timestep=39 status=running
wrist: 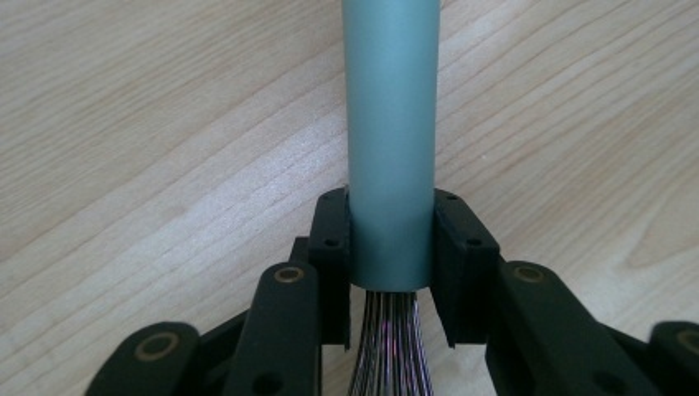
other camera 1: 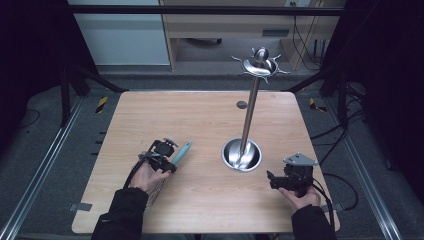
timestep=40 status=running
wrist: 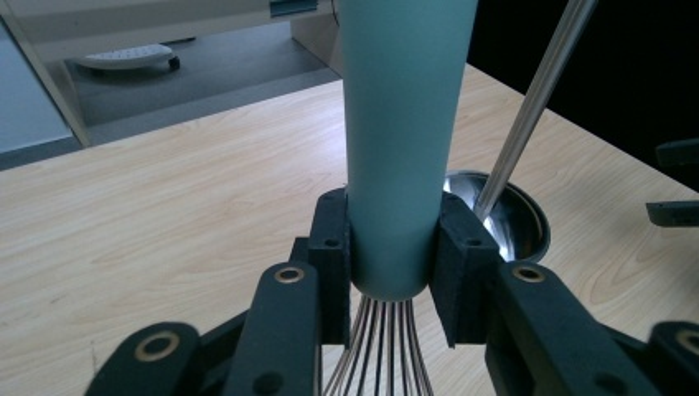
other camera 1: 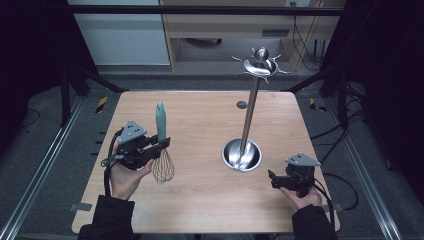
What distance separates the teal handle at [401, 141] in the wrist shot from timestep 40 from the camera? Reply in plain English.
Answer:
It's 7.1 cm away.
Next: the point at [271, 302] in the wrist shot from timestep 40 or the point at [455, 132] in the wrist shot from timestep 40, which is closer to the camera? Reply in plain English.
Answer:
The closer one is the point at [271, 302] in the wrist shot from timestep 40.
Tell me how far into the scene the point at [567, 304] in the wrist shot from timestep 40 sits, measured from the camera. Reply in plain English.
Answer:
That's 6.1 cm.
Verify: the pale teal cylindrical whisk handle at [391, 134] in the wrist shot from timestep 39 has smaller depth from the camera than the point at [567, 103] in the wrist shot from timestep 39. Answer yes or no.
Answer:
Yes
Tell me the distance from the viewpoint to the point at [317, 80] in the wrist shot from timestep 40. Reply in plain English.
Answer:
Looks like 173.7 cm.
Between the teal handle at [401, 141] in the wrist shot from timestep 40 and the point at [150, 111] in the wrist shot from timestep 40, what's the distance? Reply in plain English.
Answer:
Best guess: 167.4 cm.
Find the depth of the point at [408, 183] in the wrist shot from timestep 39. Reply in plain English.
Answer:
Approximately 8.4 cm.
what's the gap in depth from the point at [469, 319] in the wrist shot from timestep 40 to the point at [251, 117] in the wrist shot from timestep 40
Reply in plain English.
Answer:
by 42.1 cm
